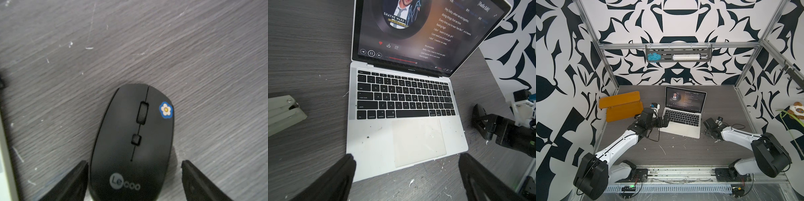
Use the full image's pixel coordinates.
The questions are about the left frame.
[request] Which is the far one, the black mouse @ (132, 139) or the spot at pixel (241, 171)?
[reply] the spot at pixel (241, 171)
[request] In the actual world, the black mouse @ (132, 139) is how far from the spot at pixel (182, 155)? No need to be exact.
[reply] roughly 6 cm
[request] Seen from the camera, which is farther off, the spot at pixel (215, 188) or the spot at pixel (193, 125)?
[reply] the spot at pixel (193, 125)
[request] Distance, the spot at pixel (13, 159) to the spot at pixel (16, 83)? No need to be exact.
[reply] roughly 6 cm
